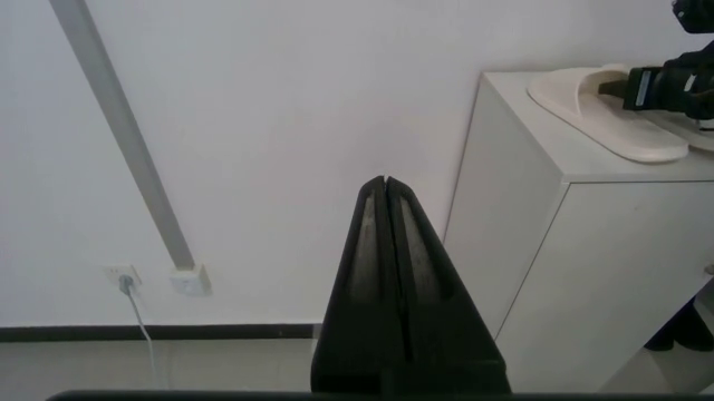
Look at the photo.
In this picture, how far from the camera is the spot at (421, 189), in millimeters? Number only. 567
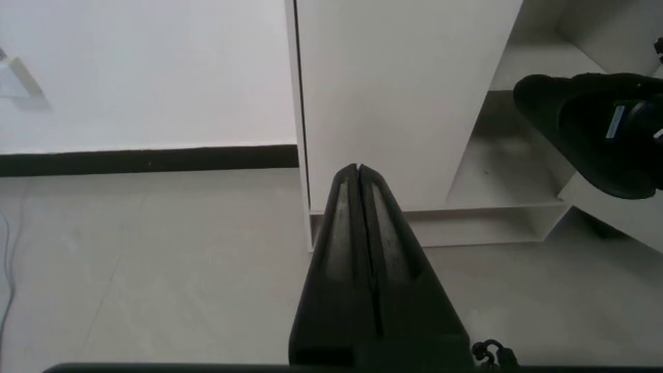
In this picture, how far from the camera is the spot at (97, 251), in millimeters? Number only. 573
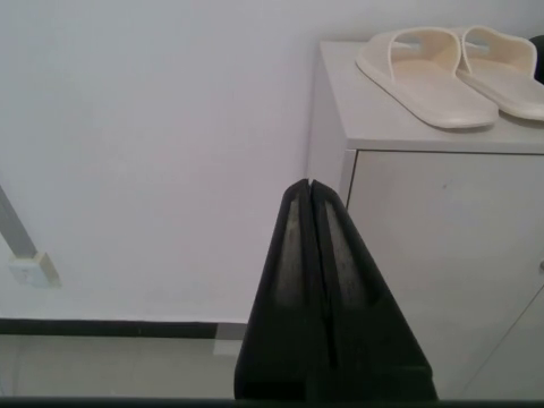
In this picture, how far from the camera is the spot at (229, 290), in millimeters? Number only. 680
